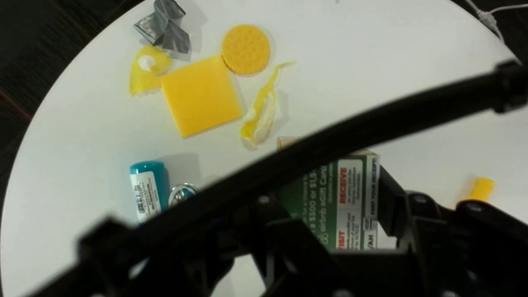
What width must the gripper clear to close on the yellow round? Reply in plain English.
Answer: That'd be about 4.8 centimeters.
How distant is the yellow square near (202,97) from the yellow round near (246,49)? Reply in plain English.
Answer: About 6.3 centimeters, straight-line.
